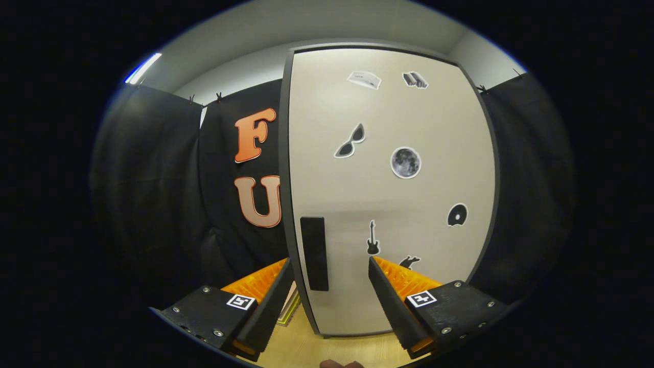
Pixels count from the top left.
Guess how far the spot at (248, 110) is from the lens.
Roughly 75 cm from the viewpoint.
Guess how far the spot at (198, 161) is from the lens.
Roughly 76 cm from the viewpoint.
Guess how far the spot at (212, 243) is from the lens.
Roughly 76 cm from the viewpoint.
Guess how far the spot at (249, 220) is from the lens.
Roughly 80 cm from the viewpoint.
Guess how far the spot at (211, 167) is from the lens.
Roughly 78 cm from the viewpoint.
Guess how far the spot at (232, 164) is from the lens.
Roughly 78 cm from the viewpoint.
